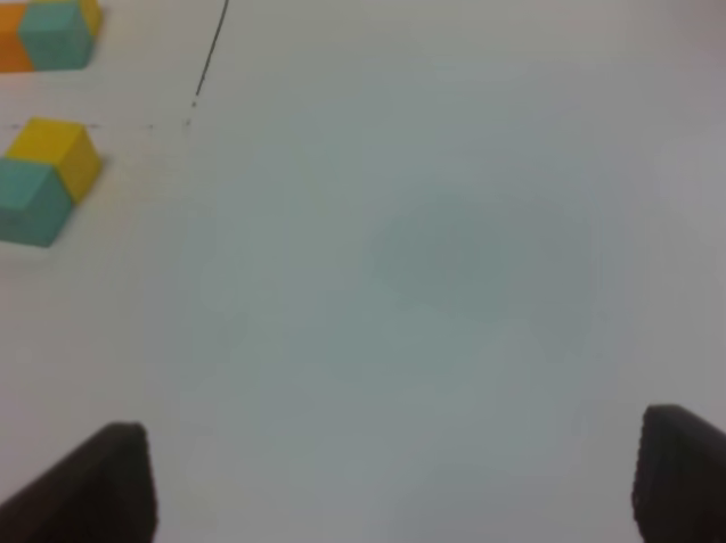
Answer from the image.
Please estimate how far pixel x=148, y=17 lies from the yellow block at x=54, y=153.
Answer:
~20.7 centimetres.
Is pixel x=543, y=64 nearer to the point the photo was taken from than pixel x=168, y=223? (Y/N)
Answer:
N.
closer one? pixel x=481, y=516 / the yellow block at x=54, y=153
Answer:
Pixel x=481, y=516.
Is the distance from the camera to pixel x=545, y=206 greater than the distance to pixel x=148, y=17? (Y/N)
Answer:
N.
